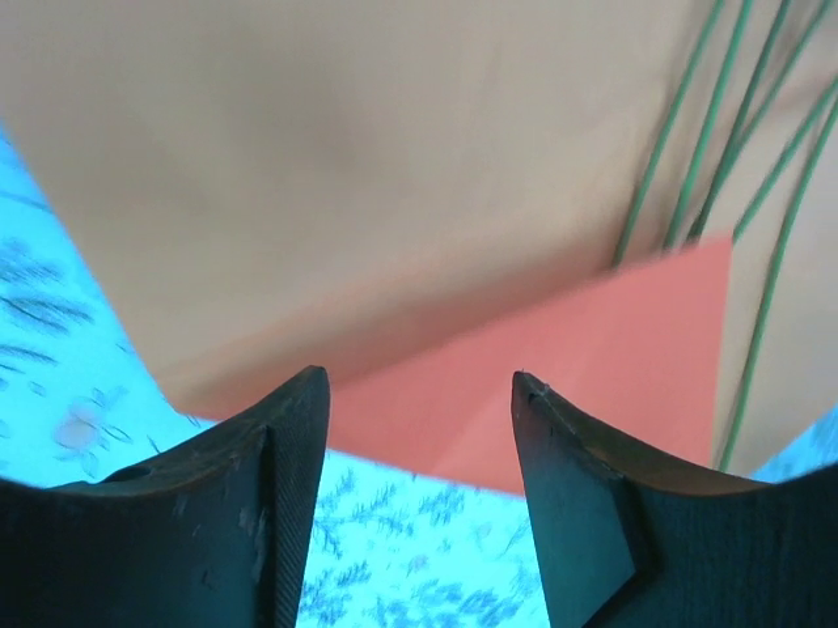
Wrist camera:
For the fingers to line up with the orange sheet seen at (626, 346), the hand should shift 120 millimeters to the right.
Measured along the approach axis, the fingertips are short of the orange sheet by 96 millimeters.
